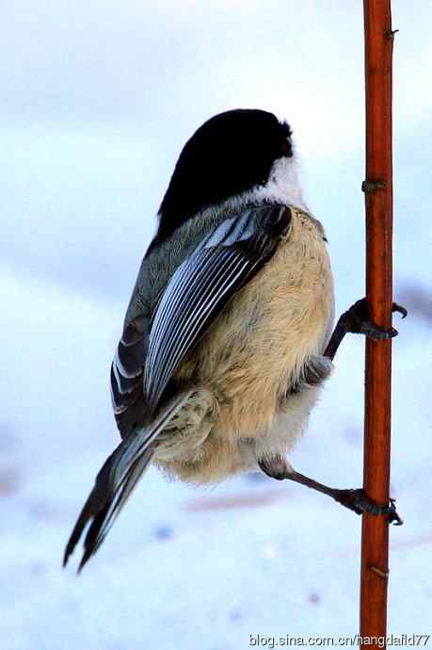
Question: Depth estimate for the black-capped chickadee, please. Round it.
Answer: 14 inches

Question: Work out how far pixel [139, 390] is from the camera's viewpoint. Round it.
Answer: 13 inches

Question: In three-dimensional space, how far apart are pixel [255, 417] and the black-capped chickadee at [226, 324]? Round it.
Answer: 1 inch

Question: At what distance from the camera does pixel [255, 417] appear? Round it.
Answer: 14 inches

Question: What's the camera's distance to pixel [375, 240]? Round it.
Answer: 12 inches

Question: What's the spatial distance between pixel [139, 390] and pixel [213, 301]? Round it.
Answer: 1 inch

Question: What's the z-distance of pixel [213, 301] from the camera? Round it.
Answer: 14 inches

